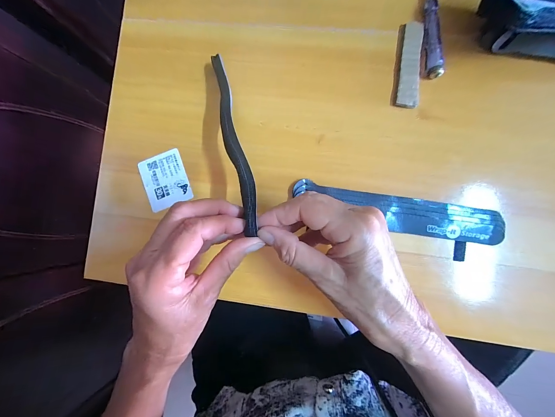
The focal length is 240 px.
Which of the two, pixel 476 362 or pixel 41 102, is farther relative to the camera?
pixel 41 102

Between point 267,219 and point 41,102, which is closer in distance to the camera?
point 267,219

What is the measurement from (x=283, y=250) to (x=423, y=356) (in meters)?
0.11

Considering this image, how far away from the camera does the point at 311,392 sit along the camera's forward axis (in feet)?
0.81

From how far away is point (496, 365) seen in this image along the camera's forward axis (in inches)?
11.69

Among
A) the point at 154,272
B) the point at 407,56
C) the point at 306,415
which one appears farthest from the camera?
the point at 407,56

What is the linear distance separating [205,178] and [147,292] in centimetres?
14.7

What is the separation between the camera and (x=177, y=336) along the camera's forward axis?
0.17 meters

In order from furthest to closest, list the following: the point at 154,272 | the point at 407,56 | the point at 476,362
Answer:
the point at 476,362 > the point at 407,56 > the point at 154,272

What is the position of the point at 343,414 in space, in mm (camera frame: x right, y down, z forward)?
(59, 188, 223)

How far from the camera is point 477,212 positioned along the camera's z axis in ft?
0.77

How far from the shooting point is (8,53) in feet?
1.02

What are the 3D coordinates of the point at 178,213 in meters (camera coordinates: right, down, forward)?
(-0.068, 0.003, 0.168)

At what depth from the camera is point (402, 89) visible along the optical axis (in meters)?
0.25

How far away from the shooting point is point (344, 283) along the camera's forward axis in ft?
0.52

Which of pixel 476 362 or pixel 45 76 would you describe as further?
pixel 45 76

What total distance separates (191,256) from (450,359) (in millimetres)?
190

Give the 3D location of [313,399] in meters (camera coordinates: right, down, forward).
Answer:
(0.034, 0.185, 0.236)

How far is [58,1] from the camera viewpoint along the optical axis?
328mm

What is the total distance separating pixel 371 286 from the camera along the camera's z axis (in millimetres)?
150

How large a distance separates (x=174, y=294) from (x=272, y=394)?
0.593ft

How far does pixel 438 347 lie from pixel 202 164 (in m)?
0.26

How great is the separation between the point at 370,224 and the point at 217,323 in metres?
0.35
